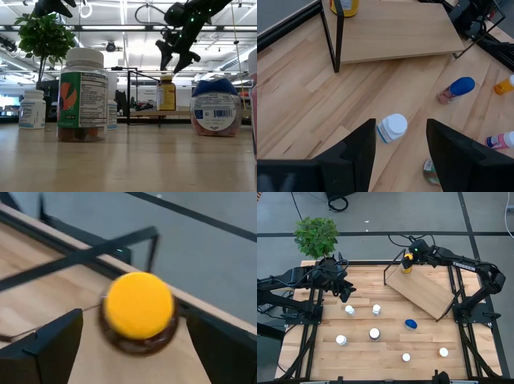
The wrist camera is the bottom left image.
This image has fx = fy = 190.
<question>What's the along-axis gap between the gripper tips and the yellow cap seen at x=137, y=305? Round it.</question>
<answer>approximately 3 cm</answer>
